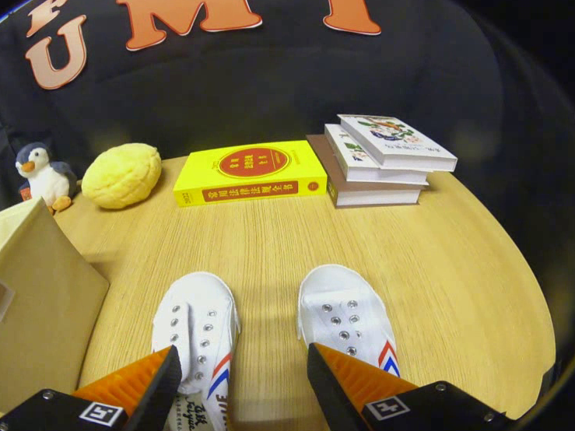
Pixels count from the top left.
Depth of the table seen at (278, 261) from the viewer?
About 0.31 meters from the camera.
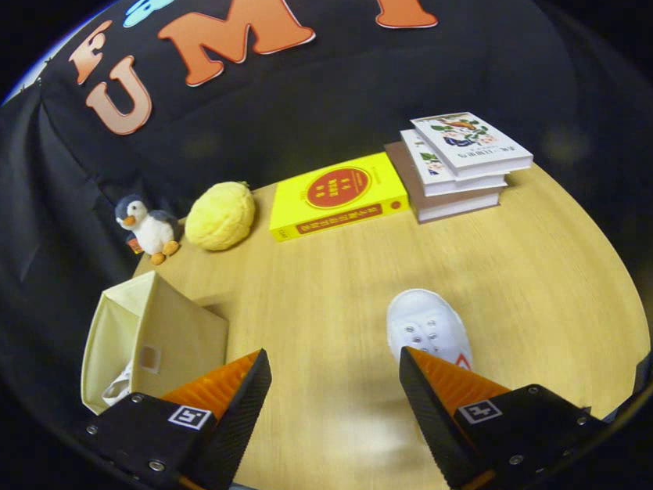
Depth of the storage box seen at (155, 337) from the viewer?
About 0.24 meters from the camera.
